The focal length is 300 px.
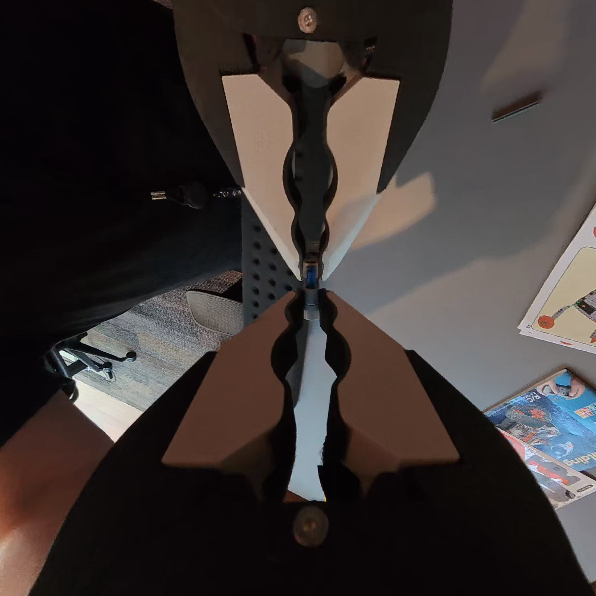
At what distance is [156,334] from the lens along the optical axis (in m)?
1.911

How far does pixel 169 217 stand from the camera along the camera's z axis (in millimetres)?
363

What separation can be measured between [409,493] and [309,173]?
302 millimetres

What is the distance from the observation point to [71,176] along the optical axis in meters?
0.291

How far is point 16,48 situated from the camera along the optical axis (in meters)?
0.250

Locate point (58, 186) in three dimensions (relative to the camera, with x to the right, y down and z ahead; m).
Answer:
(-0.209, -0.096, 0.287)

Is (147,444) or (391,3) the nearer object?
(147,444)

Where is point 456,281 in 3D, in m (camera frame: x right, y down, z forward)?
(0.168, -0.015, 0.306)

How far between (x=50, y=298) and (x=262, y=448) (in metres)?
0.338

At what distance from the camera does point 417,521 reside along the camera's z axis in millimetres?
47

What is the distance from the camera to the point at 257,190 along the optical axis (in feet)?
0.467

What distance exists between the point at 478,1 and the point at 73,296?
43.1 cm

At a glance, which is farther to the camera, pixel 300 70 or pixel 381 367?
pixel 300 70

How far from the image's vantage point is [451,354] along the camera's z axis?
1.120 feet

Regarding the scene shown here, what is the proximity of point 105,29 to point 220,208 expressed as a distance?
180mm

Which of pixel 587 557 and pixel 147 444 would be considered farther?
pixel 587 557

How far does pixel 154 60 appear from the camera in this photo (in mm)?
339
